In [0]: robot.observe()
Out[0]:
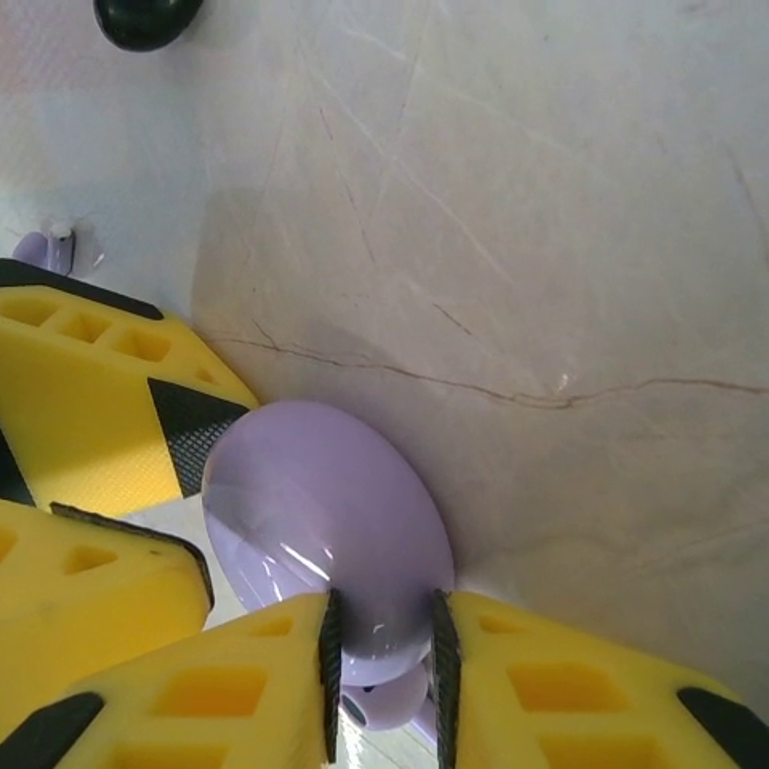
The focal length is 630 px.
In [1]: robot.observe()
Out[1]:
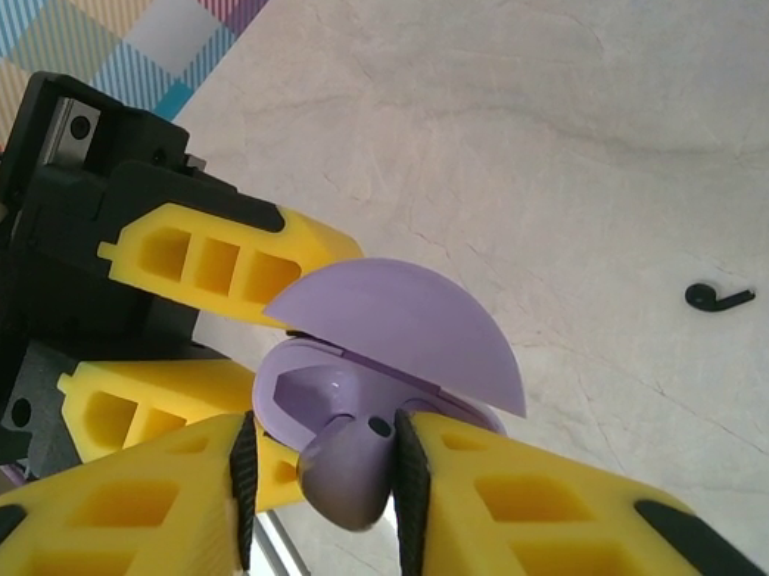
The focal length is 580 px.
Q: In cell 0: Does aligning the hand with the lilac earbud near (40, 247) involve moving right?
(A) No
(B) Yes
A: (A)
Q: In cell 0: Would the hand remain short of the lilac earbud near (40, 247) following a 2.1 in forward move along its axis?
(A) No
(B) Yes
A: (B)
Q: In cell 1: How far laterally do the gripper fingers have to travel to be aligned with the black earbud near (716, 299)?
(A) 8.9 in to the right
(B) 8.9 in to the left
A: (A)
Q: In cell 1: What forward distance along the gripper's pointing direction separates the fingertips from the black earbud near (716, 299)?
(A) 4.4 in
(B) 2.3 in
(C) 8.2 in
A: (C)
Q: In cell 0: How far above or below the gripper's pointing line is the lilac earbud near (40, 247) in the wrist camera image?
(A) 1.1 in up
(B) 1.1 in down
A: (A)
